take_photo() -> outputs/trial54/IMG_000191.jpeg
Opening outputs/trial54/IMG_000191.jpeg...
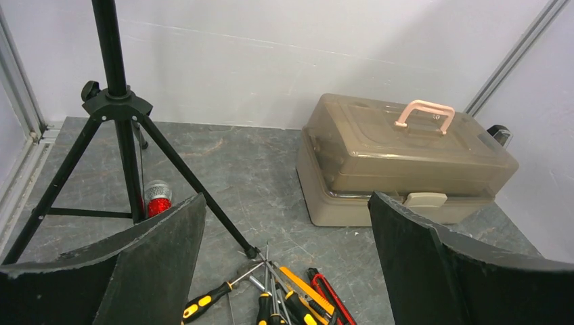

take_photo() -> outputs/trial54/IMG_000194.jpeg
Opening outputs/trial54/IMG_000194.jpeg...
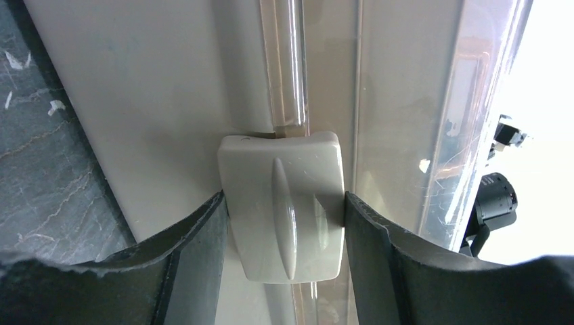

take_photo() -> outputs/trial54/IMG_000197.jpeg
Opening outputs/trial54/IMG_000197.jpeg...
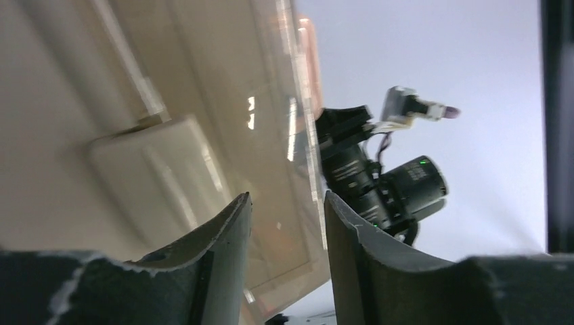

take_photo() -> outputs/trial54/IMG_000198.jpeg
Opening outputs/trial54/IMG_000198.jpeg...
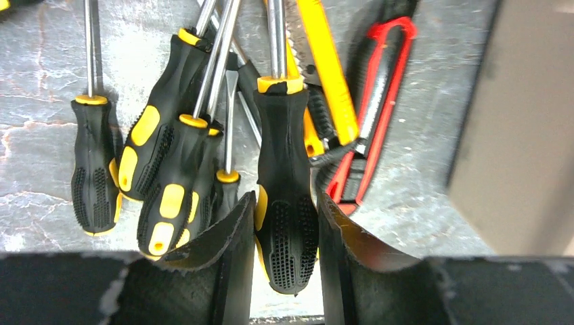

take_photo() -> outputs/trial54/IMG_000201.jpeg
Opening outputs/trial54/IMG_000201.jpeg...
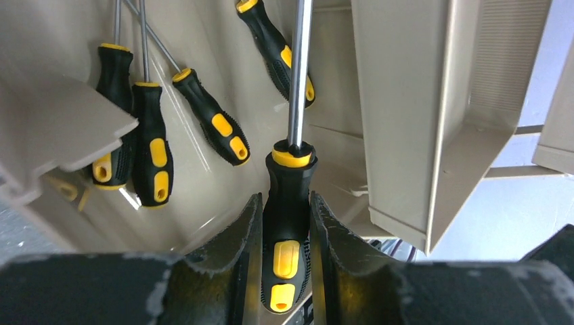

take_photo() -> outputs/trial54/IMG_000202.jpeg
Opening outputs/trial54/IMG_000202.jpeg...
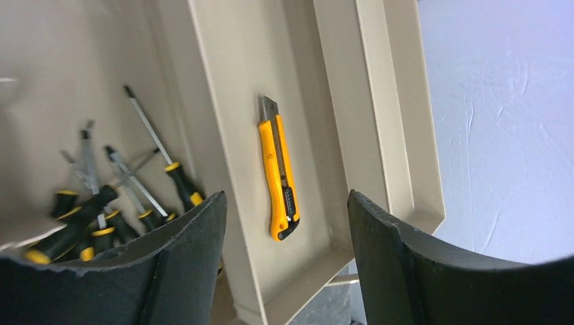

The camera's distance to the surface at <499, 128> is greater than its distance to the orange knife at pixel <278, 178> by 21.2 centimetres.
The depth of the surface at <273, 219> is 29.8 centimetres.
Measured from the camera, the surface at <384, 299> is 9.4 centimetres away.
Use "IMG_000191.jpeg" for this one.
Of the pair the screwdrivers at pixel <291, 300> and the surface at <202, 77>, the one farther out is the surface at <202, 77>.
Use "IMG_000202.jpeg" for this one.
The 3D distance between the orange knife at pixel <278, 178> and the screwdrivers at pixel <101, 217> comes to 17.9 centimetres.
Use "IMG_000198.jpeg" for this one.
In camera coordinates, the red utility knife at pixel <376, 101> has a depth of 18.5 centimetres.
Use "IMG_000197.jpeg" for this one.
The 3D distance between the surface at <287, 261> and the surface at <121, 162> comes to 16.5 centimetres.
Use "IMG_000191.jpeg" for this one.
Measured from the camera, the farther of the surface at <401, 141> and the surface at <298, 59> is the surface at <298, 59>.
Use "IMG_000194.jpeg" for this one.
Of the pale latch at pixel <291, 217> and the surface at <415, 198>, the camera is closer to the pale latch at pixel <291, 217>.
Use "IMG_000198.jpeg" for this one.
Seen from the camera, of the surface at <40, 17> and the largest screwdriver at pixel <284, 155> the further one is the surface at <40, 17>.
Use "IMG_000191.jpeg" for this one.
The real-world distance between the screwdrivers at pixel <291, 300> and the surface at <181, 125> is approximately 48.9 centimetres.
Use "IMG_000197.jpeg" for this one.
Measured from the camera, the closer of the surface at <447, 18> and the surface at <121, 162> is the surface at <121, 162>.
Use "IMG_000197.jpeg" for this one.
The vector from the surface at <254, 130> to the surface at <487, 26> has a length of 75.1 centimetres.
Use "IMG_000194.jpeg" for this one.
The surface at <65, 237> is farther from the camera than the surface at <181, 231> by 5.7 centimetres.
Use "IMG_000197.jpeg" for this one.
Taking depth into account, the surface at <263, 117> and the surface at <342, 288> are 13.8 centimetres apart.
